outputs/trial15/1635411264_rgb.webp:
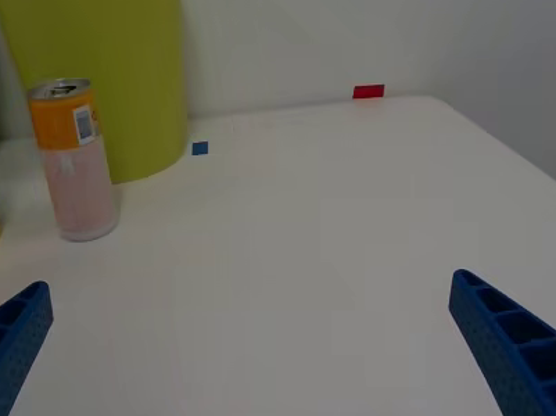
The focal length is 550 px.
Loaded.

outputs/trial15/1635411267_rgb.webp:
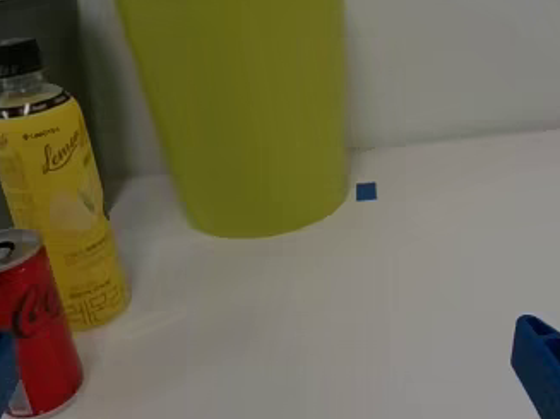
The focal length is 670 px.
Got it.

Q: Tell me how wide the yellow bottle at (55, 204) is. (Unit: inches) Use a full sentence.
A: The width across the yellow bottle at (55, 204) works out to 2.5 inches.
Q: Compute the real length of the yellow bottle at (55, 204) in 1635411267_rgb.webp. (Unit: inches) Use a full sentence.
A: The longest measurement of the yellow bottle at (55, 204) in 1635411267_rgb.webp is around 8.2 inches.
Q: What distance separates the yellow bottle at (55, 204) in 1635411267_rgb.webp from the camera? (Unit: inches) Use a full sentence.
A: As far as I can tell, the yellow bottle at (55, 204) in 1635411267_rgb.webp is 17.5 inches from the camera.
